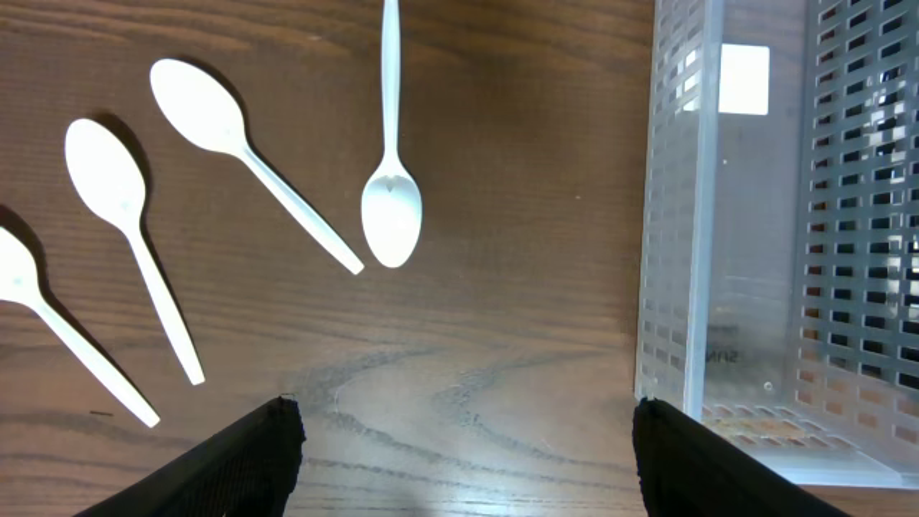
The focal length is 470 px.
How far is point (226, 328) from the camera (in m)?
0.29
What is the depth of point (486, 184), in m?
0.30
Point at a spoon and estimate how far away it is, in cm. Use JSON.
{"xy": [203, 112], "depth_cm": 28.3}
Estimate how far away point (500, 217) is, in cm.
29.8
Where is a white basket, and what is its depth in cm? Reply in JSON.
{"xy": [780, 300], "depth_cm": 30.7}
